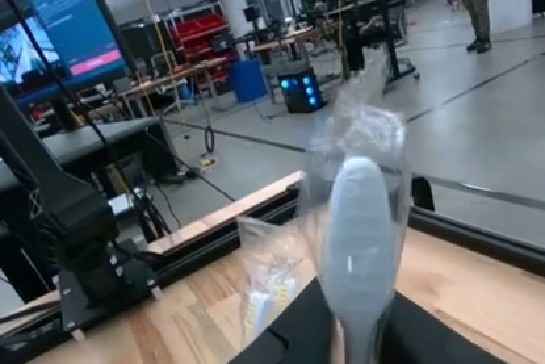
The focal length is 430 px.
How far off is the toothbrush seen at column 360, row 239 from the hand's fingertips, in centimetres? 3.5 centimetres.
